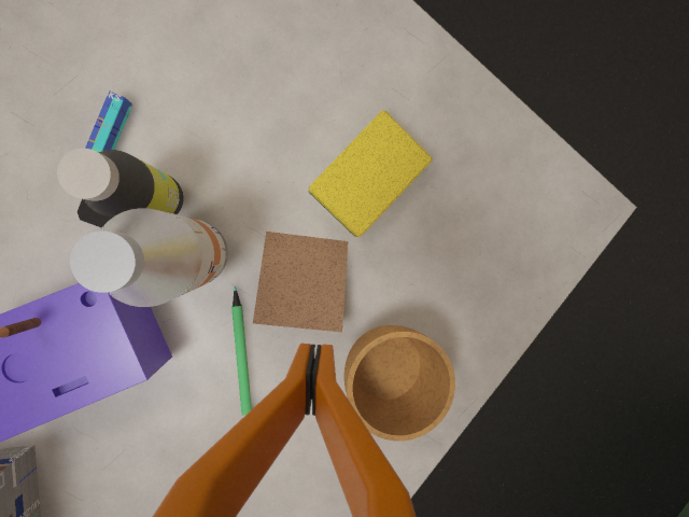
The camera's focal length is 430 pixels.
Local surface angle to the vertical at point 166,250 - 25°
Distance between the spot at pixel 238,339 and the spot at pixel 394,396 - 6.3 inches
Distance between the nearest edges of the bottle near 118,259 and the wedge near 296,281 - 1.3 inches
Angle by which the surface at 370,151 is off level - 0°
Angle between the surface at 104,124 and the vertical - 89°
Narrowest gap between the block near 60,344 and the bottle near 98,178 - 1.8 inches
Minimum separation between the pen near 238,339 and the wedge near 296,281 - 0.5 inches
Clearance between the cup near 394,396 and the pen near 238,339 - 3.6 inches
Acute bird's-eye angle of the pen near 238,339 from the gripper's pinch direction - 83°
